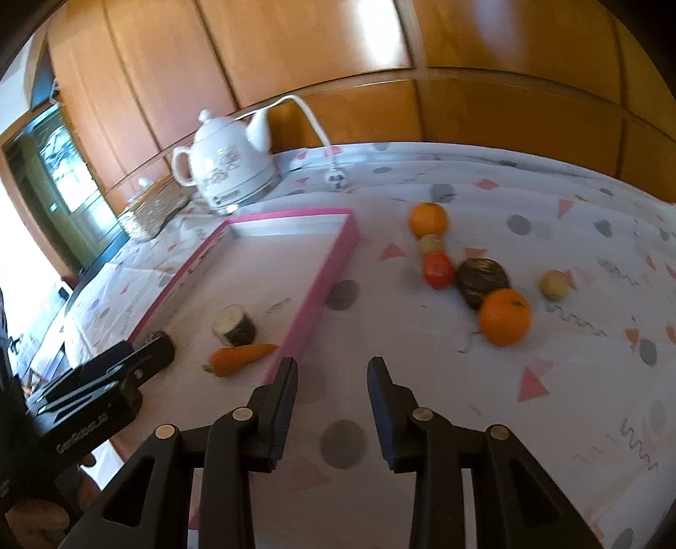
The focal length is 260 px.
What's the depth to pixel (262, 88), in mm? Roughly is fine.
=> ~415 mm
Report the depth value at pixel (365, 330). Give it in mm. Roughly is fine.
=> ~188 mm
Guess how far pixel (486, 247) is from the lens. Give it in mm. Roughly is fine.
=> ~227 mm
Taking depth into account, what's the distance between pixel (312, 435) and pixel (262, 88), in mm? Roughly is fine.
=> ~564 mm
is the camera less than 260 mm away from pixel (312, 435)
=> yes
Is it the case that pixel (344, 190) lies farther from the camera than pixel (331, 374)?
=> yes
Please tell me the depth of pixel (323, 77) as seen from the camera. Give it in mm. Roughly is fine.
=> ~369 mm
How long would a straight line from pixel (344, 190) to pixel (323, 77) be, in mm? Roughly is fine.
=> ~232 mm
